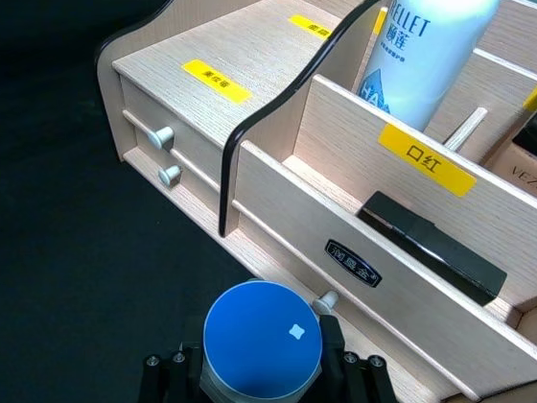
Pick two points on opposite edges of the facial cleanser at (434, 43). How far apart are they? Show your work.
Physical span ≈ 4.2 cm
Opposite edges: (385, 19), (467, 59)
Apparent span = √((467 − 385)² + (59 − 19)²) = 91 px
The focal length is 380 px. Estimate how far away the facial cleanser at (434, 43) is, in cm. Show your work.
Distance = focal length × physical span ÷ apparent span = 380 × 4.2 ÷ 91 = 17.5 cm
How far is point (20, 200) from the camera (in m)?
0.266
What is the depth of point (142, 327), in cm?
21.9
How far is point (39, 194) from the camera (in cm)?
27.0
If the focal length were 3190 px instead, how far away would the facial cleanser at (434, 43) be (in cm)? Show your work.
Distance = focal length × physical span ÷ apparent span = 3190 × 4.2 ÷ 91 = 147.2 cm
